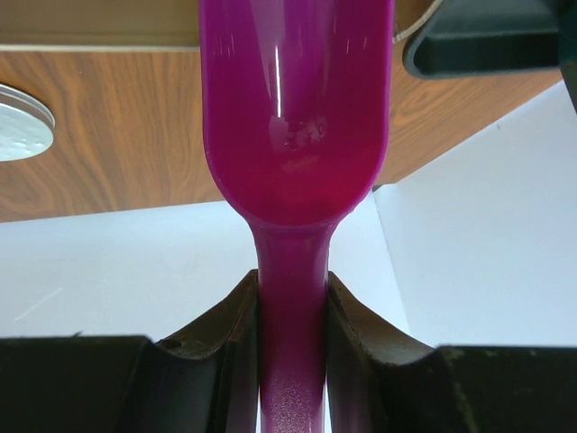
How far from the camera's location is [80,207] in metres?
0.414

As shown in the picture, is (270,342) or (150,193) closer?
(270,342)

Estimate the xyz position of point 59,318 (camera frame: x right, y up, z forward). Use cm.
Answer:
(-30.2, -12.4, 44.8)

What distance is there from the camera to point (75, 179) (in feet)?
1.123

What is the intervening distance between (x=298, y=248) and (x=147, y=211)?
46.9cm

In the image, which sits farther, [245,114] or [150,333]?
[150,333]

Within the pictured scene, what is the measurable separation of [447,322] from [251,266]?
0.310m

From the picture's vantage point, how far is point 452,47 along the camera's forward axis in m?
0.246

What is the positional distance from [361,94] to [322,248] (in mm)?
43

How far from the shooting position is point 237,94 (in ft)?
0.293

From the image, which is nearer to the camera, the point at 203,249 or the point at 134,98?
the point at 134,98

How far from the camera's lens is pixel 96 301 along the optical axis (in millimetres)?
467

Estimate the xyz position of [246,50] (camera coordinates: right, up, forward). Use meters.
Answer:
(-0.012, 0.042, 0.087)

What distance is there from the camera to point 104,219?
492mm

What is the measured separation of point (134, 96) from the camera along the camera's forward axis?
0.238 m

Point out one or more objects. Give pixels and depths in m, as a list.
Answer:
- purple scoop (296, 126): 0.092 m

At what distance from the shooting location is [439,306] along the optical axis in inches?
21.41

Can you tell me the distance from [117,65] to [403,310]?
0.571 metres
